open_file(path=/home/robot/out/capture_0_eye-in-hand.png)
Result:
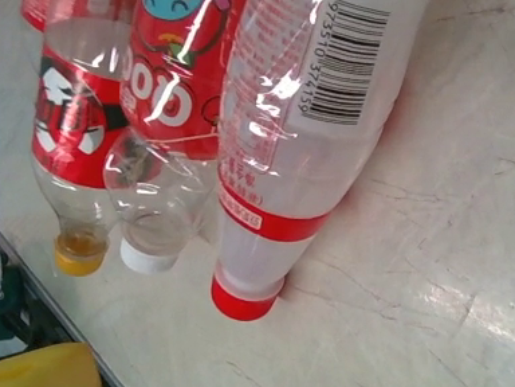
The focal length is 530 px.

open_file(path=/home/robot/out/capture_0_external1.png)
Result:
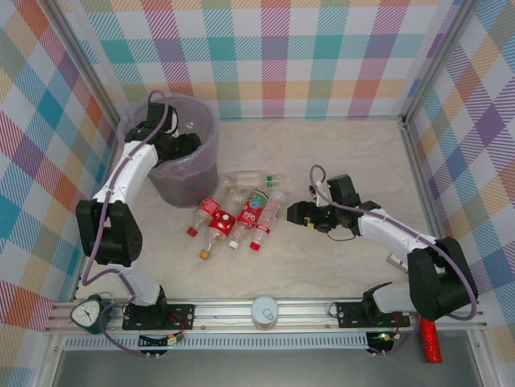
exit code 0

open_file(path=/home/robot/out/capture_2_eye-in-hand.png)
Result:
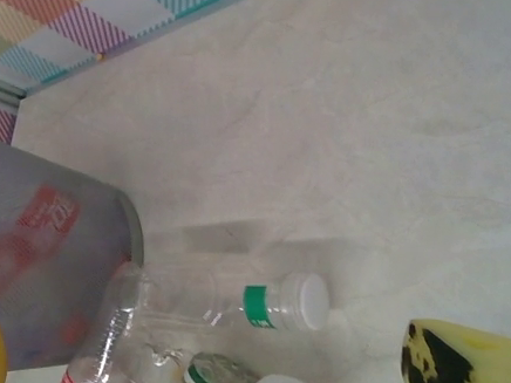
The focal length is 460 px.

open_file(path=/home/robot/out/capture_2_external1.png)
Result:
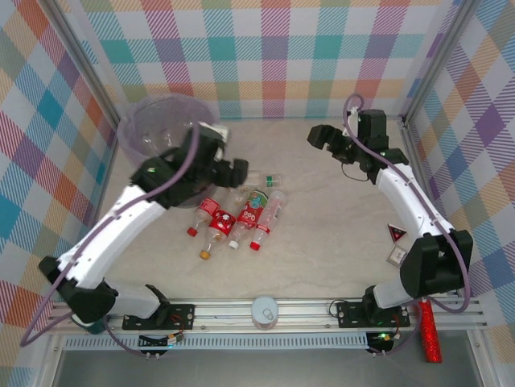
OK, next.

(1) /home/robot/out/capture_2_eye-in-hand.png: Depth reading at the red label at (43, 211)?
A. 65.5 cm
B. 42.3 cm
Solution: B
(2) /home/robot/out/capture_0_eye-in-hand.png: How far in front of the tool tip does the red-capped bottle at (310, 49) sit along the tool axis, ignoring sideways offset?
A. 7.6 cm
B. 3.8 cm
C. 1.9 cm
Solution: A
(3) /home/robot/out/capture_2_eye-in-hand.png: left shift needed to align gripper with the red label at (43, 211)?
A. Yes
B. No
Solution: A
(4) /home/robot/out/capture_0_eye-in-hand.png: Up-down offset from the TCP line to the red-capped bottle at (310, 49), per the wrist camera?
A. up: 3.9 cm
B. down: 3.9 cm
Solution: A
